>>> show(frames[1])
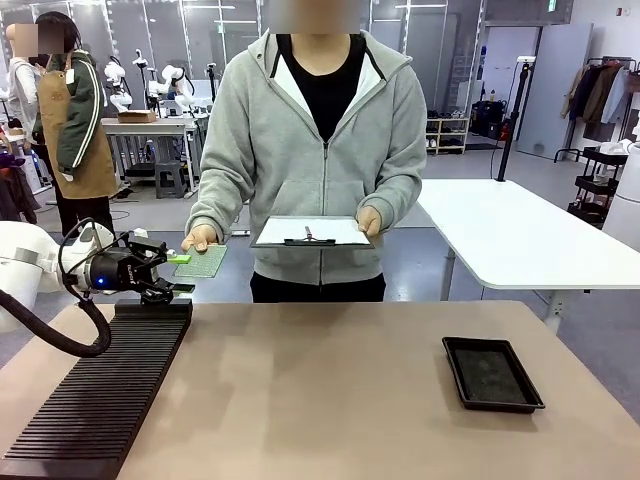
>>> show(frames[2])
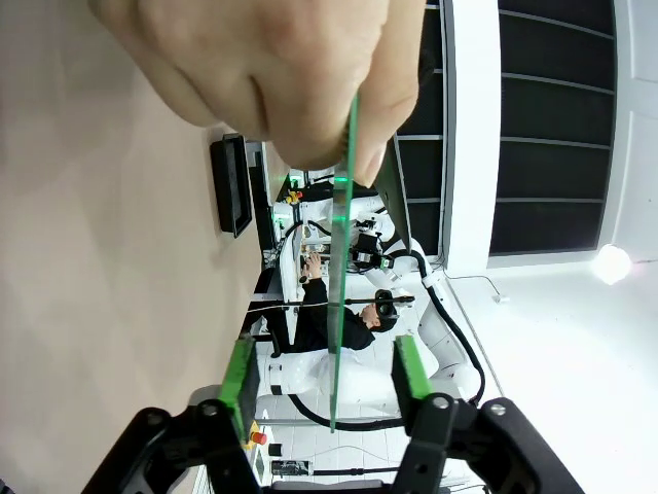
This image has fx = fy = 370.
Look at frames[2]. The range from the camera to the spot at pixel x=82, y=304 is 0.26 meters.
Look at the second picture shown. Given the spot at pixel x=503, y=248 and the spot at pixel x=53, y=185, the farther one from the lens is the spot at pixel x=503, y=248.
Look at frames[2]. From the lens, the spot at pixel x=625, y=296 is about 3.94 meters away.
